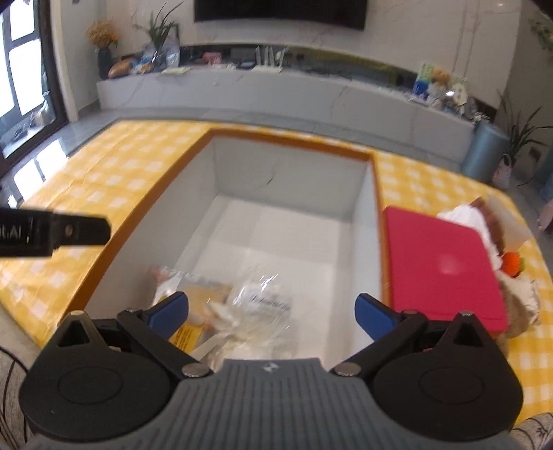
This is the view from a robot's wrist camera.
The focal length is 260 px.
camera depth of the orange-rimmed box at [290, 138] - 0.297 m
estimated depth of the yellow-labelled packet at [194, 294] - 0.220 m
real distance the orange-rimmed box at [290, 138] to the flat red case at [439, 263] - 0.215 m
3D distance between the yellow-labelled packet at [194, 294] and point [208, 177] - 0.175 m
